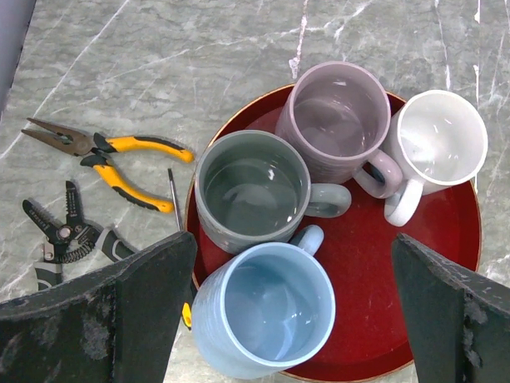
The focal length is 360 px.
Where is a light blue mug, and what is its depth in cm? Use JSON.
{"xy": [264, 308], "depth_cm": 34.0}
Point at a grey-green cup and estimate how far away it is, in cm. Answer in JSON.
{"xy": [256, 193], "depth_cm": 36.6}
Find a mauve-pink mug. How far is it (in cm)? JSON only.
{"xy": [334, 116], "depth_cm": 38.7}
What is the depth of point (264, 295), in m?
0.34
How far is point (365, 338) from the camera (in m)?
0.36
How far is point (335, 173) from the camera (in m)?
0.33
